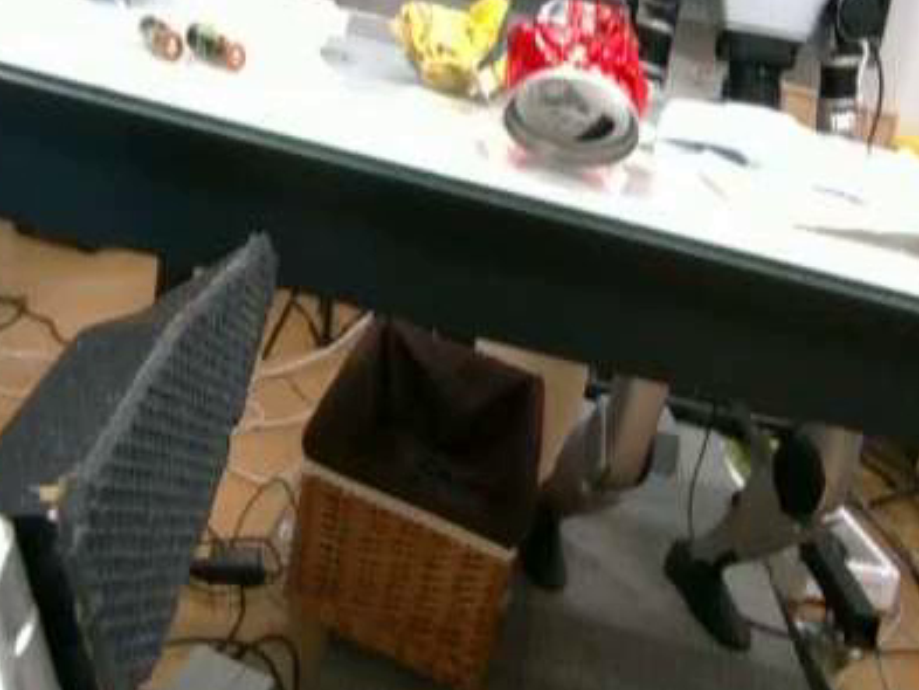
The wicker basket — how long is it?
0.296 meters.
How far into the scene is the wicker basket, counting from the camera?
1.032 meters.
